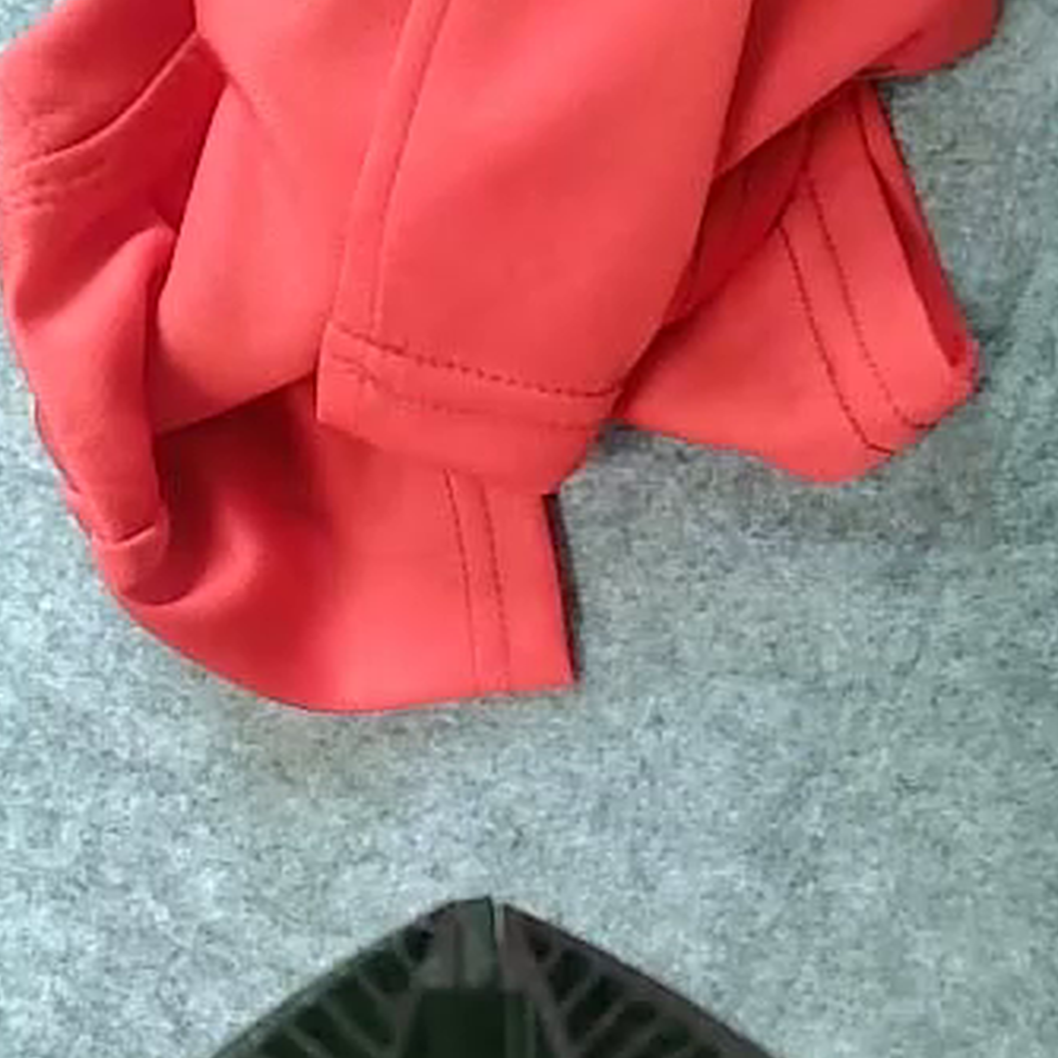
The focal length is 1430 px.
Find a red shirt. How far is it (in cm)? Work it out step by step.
Location: (492, 254)
Edges: (4, 324), (964, 324)
Span in pixels = 964 - 4 = 960 px
Physical span ~ 15.2 cm
Distance = focal length * physical span / span in pixels = 1430 * 15.2 / 960 = 22.6 cm
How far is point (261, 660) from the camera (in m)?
0.250
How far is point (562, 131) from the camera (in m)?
0.199
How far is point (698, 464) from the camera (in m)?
0.255
